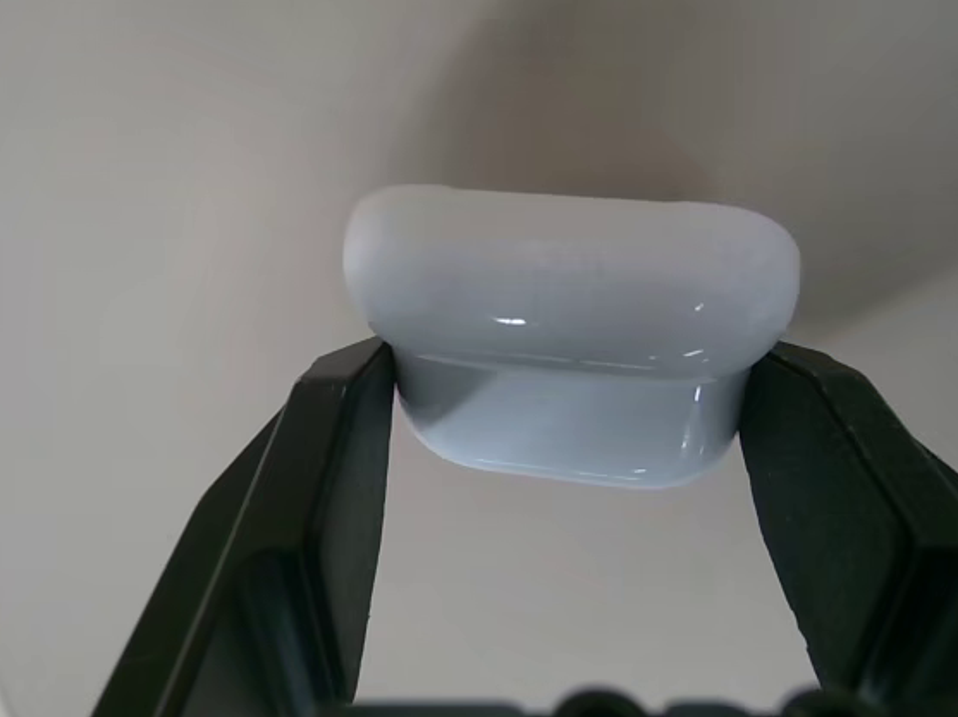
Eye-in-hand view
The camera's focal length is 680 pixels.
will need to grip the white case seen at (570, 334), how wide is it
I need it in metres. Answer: Roughly 0.05 metres.
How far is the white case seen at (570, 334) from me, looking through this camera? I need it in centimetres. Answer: Roughly 8 centimetres.
